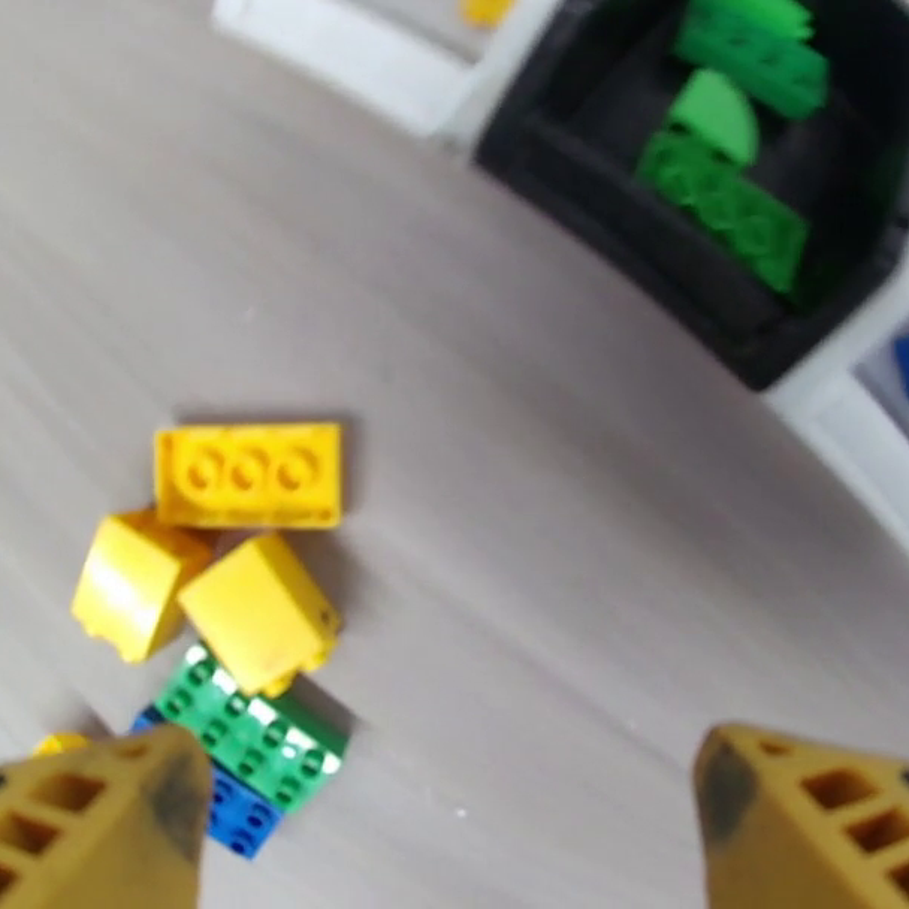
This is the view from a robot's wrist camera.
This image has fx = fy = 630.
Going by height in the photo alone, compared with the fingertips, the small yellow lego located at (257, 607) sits higher.
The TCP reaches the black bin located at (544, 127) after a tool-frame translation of 0.9 inches right, 3.8 inches up and 5.2 inches forward.
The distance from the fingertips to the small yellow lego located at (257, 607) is 4.2 inches.
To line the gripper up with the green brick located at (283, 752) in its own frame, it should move 2.4 inches left and 3.5 inches down.
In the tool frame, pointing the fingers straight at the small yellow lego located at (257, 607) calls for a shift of 2.4 inches left and 1.4 inches down.
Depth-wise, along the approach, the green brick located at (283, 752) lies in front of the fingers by 2.5 inches.
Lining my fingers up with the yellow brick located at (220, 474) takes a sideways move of 3.2 inches left.
